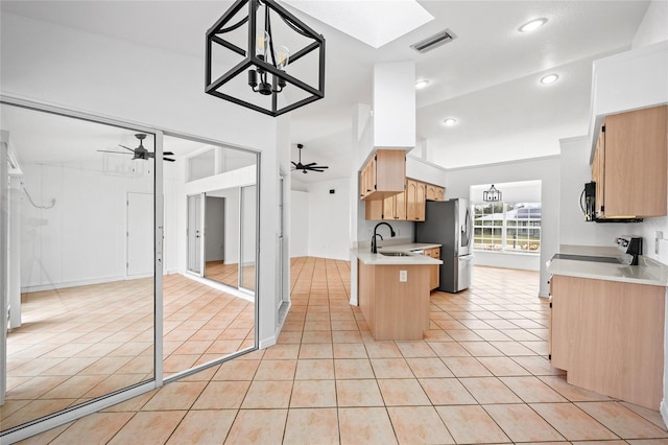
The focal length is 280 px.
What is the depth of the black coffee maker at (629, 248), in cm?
259.6
